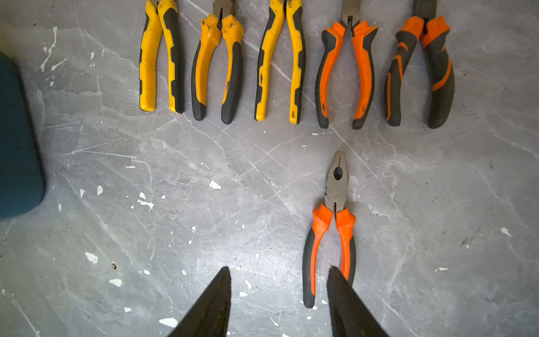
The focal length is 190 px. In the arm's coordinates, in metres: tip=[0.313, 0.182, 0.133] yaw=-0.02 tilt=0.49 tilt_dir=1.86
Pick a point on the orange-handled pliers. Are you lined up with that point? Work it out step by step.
Orange-handled pliers: pixel (332, 206)
Where the gripper would land: (293, 216)
Error right in the picture ≈ 0.042 m
Error up in the picture ≈ 0.015 m
Picture right, in the arm's axes = (cos(yaw), sin(yaw)) = (cos(-0.02), sin(-0.02)) = (1.000, -0.020)
Picture up, in the arm's axes = (-sin(yaw), cos(yaw)) = (0.020, 1.000)
Move = error right · picture right + error up · picture up = 0.042 · (1.000, -0.020) + 0.015 · (0.020, 1.000) = (0.042, 0.014) m
New position = tip + move = (0.313, 0.182) + (0.042, 0.014) = (0.355, 0.196) m
Length of the move = √(0.042² + 0.014²) = 0.044 m
Lined up (within 0.02 m)? 0.044 ≥ 0.02, so no
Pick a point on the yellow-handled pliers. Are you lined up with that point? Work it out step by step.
Yellow-handled pliers: pixel (219, 21)
Where the gripper would land: (293, 216)
Error right in the picture ≈ -0.081 m
Error up in the picture ≈ 0.203 m
Picture right, in the arm's axes = (cos(yaw), sin(yaw)) = (cos(-0.02), sin(-0.02)) = (1.000, -0.020)
Picture up, in the arm's axes = (-sin(yaw), cos(yaw)) = (0.020, 1.000)
Move = error right · picture right + error up · picture up = -0.081 · (1.000, -0.020) + 0.203 · (0.020, 1.000) = (-0.077, 0.205) m
New position = tip + move = (0.313, 0.182) + (-0.077, 0.205) = (0.236, 0.387) m
Length of the move = √((-0.077)² + 0.205²) = 0.219 m
Lined up (within 0.02 m)? 0.219 ≥ 0.02, so no
